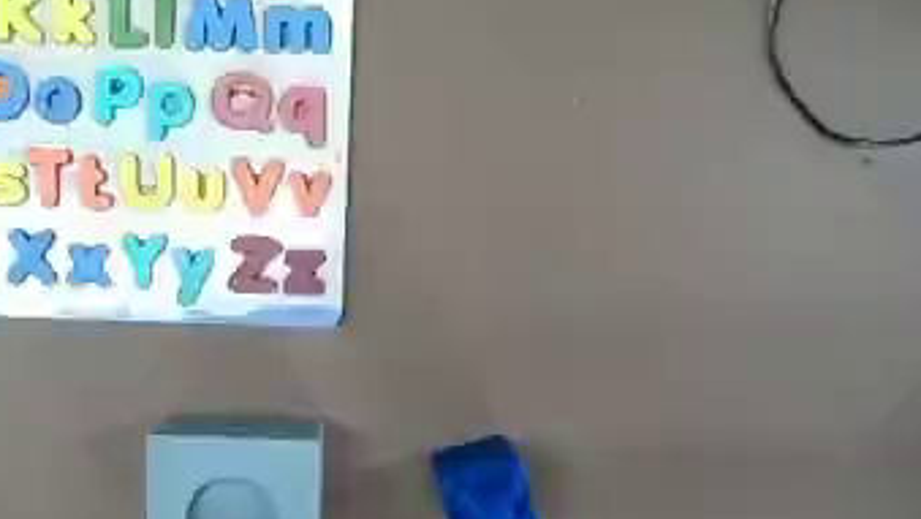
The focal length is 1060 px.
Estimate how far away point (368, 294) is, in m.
0.62
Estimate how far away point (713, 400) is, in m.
0.63
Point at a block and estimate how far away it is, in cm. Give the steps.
Position in the image: (232, 482)
Edges: (148, 512), (321, 512)
Size in the image = 321 - 148 = 173 px
True size ≈ 9.2 cm
Distance = focal length · true size / size in the image = 1060 · 9.2 / 173 = 56.4 cm
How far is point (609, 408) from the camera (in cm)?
63.0
